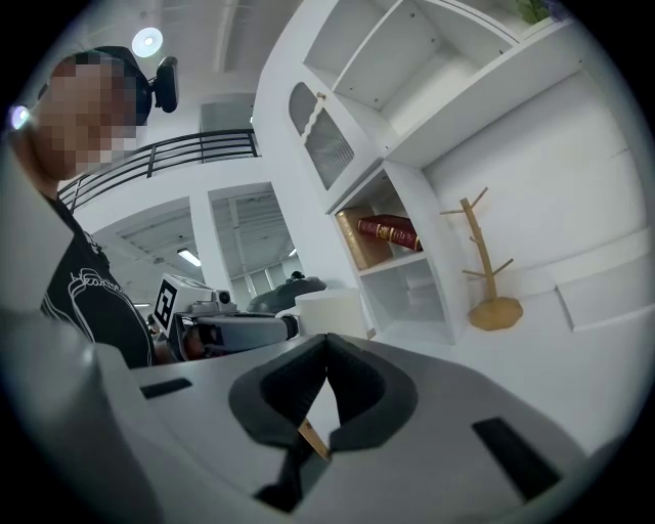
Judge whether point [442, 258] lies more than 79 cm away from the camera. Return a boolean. false
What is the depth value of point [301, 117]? 50.6 cm
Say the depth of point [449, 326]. 30.7 cm
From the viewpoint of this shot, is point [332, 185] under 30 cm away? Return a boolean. false
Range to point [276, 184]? 164.9 cm
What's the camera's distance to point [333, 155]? 44.9 cm
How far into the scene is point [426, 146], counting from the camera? 31.6 cm
